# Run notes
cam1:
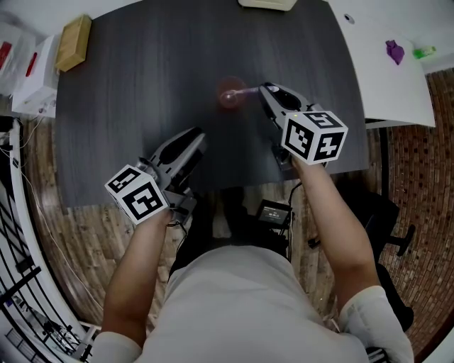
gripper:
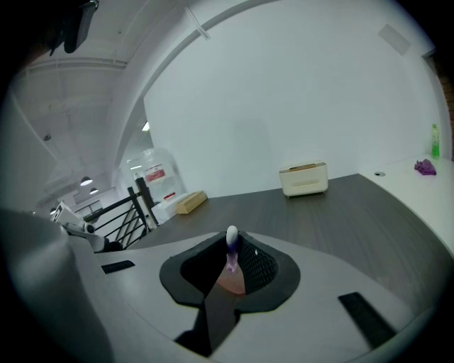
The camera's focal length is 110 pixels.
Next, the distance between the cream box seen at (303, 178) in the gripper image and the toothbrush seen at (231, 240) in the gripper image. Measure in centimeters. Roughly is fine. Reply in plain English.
43 centimetres or so.
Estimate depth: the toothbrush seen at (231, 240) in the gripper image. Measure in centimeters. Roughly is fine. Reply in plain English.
The camera is 9 centimetres from the toothbrush seen at (231, 240) in the gripper image.
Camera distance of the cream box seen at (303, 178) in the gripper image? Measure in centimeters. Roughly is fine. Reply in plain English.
The cream box seen at (303, 178) in the gripper image sits about 39 centimetres away.
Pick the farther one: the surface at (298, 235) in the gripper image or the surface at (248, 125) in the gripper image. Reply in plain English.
The surface at (248, 125) in the gripper image is the more distant one.
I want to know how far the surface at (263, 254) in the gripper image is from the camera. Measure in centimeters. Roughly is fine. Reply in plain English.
That's 7 centimetres.
